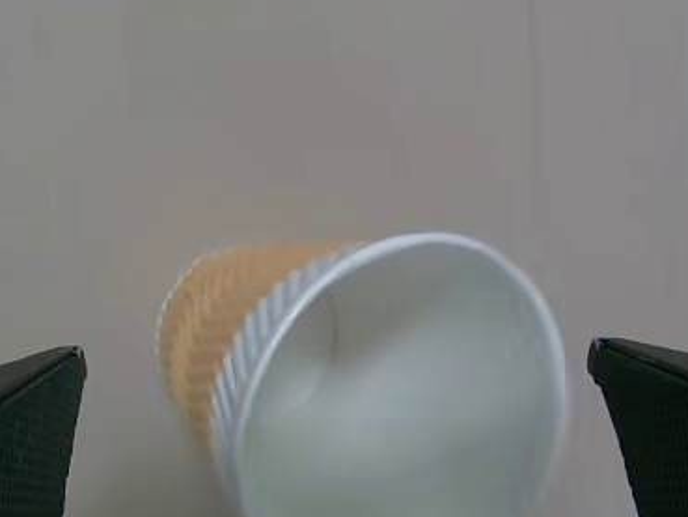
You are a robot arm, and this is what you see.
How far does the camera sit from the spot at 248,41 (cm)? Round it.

20

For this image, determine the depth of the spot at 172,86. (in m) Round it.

0.19

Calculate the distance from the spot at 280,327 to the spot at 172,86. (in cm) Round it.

9

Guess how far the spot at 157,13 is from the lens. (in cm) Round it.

18

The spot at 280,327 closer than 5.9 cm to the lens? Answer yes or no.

No

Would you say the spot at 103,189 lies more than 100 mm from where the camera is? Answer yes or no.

Yes

